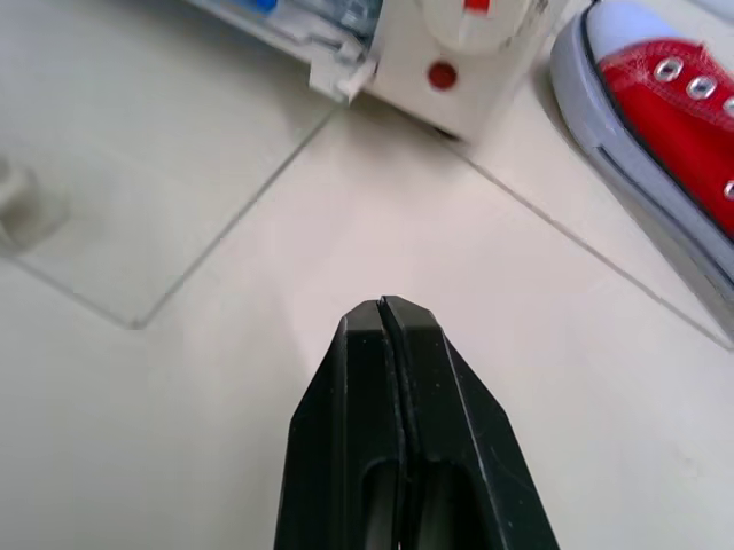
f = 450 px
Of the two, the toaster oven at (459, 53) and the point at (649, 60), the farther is the point at (649, 60).
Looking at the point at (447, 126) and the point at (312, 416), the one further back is the point at (447, 126).
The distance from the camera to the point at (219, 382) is 0.139 meters.
